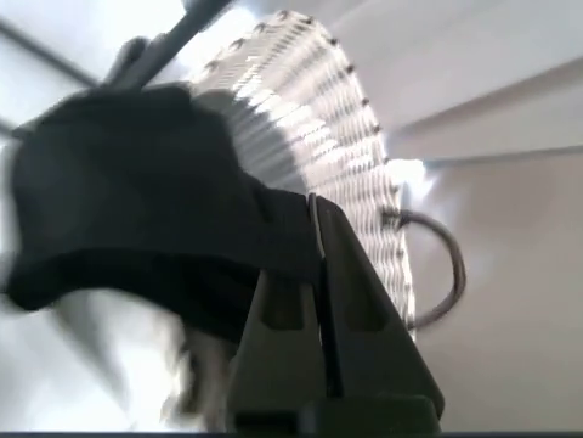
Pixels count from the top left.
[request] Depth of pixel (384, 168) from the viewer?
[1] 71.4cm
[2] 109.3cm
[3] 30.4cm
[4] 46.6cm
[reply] [4] 46.6cm
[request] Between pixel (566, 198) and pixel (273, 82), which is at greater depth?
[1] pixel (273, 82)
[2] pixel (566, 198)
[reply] [2] pixel (566, 198)
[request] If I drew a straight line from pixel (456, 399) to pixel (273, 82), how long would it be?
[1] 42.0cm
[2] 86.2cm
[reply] [2] 86.2cm
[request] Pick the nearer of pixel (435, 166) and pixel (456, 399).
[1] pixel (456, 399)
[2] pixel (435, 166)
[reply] [1] pixel (456, 399)
